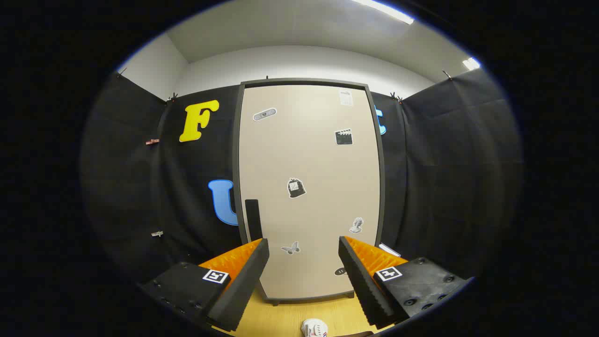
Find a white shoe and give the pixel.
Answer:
(314,327)

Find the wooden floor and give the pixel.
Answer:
(281, 318)

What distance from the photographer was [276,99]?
1.197 ft

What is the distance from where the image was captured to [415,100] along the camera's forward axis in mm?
872

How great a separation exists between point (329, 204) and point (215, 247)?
806 mm

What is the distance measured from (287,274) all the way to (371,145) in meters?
0.481

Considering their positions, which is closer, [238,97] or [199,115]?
[238,97]

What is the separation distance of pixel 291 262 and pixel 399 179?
1031mm

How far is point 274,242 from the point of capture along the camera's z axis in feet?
1.156

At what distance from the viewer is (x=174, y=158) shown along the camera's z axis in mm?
707

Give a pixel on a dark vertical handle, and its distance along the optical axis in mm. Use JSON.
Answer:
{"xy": [252, 219], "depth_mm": 346}

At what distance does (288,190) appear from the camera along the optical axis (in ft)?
1.179

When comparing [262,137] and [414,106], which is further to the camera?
[414,106]

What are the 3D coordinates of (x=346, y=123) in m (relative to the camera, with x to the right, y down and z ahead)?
(0.115, -0.156, 0.376)

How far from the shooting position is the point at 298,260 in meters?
0.357

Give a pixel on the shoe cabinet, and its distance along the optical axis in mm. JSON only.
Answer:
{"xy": [309, 187], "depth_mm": 364}

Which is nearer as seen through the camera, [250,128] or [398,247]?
[250,128]

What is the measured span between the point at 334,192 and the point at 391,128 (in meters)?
0.996

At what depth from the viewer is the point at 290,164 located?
1.186ft

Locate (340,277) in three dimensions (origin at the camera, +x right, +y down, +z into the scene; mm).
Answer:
(120, 372, 366)

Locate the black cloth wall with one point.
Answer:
[444, 164]

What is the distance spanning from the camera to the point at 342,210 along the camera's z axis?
1.214 ft
